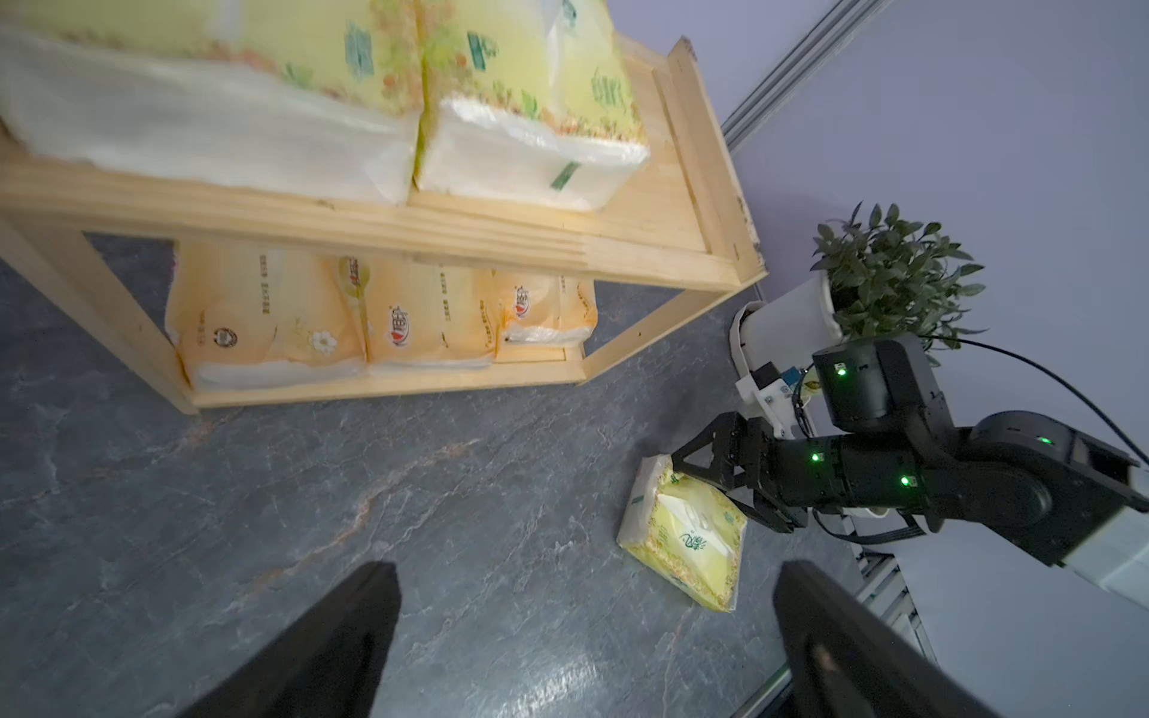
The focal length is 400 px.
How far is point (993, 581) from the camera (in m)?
0.540
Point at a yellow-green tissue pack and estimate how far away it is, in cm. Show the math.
Position in the image: (684, 527)
Edge pixels: (631, 491), (739, 568)
Size in pixels = sqrt((739 - 631)^2 + (568 - 491)^2) = 133 px
Physical size: about 13.4 cm
Distance = focal length * physical size / size in pixels = 400 * 13.4 / 133 = 40.3 cm
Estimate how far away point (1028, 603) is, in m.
0.513
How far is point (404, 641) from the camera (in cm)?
28.3
